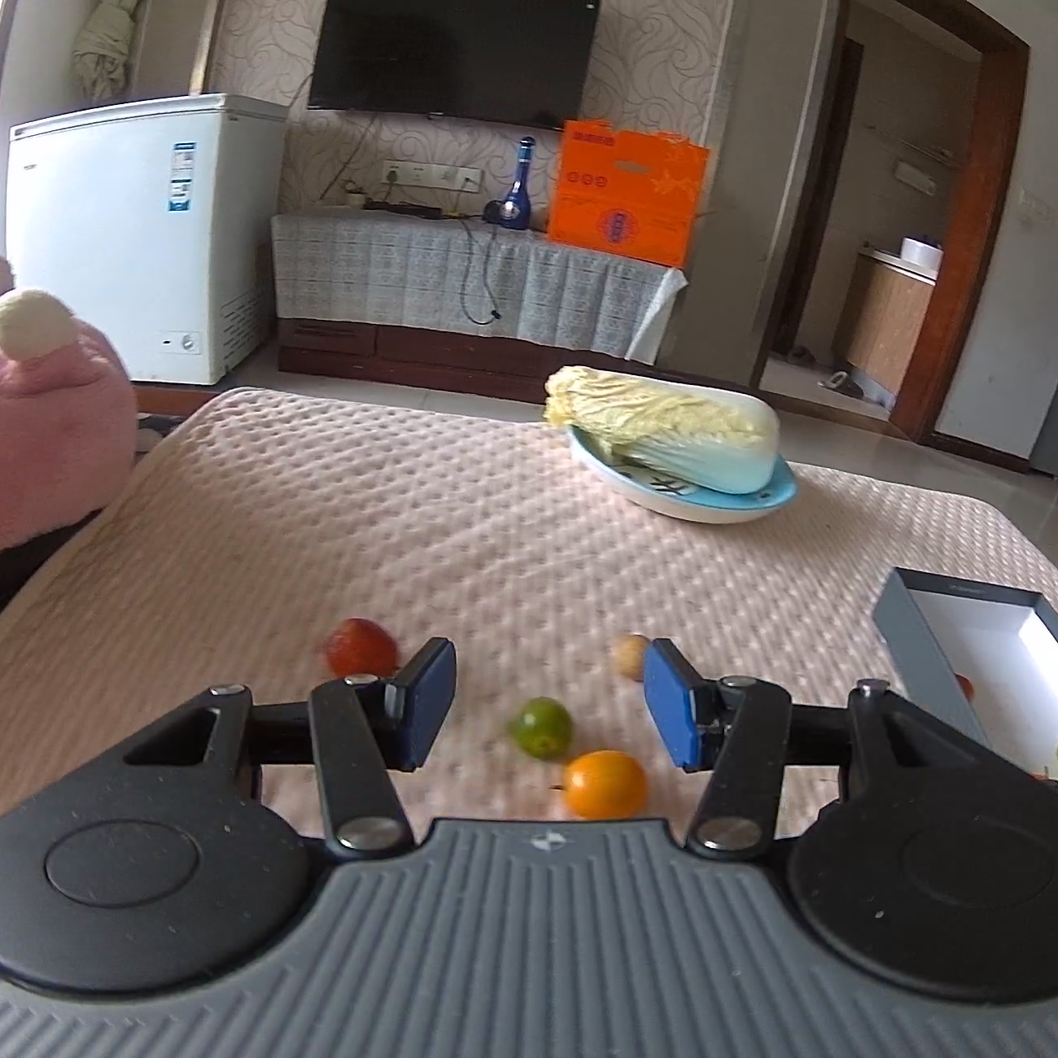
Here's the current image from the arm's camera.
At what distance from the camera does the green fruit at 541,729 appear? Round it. About 25cm.
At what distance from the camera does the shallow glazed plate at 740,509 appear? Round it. About 44cm.
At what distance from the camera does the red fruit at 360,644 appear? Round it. About 26cm.
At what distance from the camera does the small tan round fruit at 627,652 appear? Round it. About 30cm.
